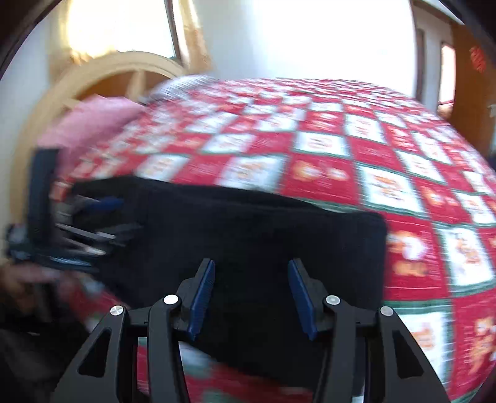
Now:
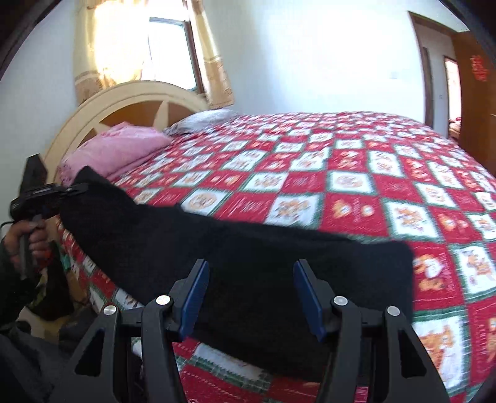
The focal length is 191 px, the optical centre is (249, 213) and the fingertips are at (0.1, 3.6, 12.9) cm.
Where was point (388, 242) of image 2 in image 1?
[360, 212]
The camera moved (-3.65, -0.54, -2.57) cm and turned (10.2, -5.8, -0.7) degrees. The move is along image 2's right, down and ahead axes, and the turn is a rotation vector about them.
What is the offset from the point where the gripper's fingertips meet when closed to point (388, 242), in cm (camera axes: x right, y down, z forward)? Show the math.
In image 1: (360, 212)
Lens distortion: too large to triangulate
Estimated depth ≈ 16.5 cm
Right of the camera ≈ 15.1 cm
Down from the camera ≈ 3.2 cm
Offset = (right, down, depth) - fingertips = (15.1, 3.2, 16.5) - (0.1, 3.6, 12.9) = (15.0, -0.4, 3.6) cm
Between the fingers? no
